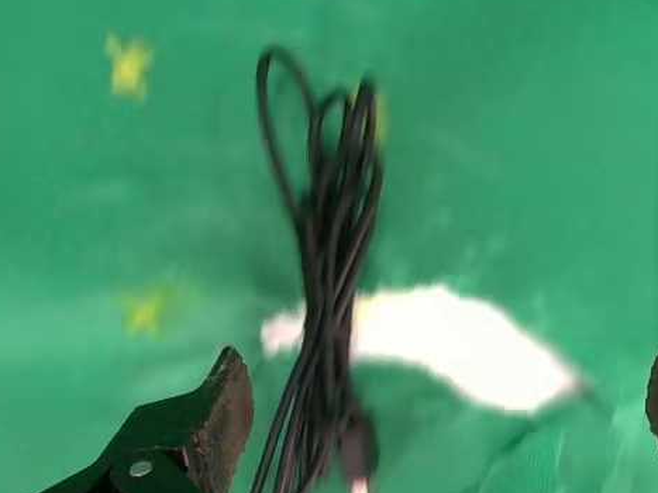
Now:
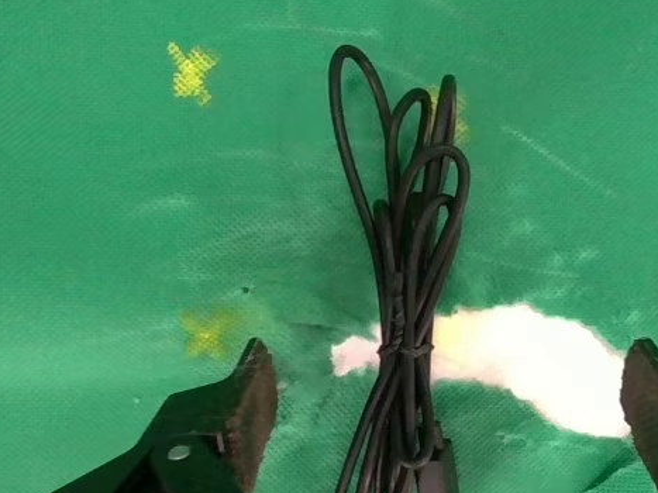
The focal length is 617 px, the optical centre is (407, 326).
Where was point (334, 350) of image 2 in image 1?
[264, 324]
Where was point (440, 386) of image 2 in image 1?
[362, 361]
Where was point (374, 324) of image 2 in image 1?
[299, 302]
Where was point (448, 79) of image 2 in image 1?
[367, 82]
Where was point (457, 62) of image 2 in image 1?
[379, 64]
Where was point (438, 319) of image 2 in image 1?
[359, 301]
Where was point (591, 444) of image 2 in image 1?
[500, 416]
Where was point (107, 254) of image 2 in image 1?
[48, 238]
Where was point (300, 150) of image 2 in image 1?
[231, 143]
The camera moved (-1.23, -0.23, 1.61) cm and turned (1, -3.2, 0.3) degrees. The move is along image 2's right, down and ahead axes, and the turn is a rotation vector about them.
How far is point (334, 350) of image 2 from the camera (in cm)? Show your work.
Match in image 1: (264, 324)
Lens distortion: small
With the camera's turn undone = (264, 324) rotated by (-1, 3.2, -0.3) degrees = (300, 335)
Parallax in x = 300 - 334 = -34 px
Pixels from centre = 300 - 407 = -107 px
Depth = (focal length × move right - pixels from centre × move ahead) / parallax = (617 × (-1.23) - (-107) × 1.61) / (-34) = (-758.91 - (-172.27)) / (-34) = -586.64 / (-34) = 17.3 cm
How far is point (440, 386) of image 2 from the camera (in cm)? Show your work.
Match in image 1: (362, 361)
Lens distortion: small
With the camera's turn undone = (362, 361) rotated by (-1, 3.2, -0.3) degrees = (397, 372)
Parallax in x = 397 - 440 = -43 px
Pixels from centre = 397 - 407 = -10 px
Depth = (focal length × move right - pixels from centre × move ahead) / parallax = (617 × (-1.23) - (-10) × 1.61) / (-43) = (-758.91 - (-16.1)) / (-43) = -742.81 / (-43) = 17.3 cm
